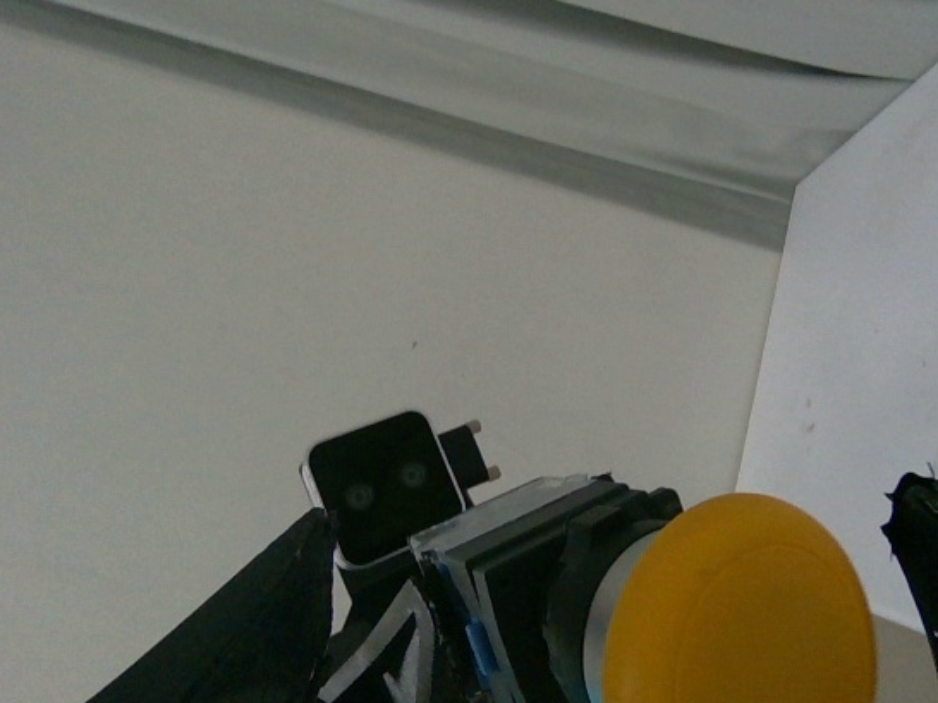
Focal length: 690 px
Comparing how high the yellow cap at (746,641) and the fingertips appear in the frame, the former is lower.
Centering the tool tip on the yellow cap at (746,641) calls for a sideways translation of 15 millimetres right.
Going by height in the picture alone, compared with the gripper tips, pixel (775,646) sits lower.
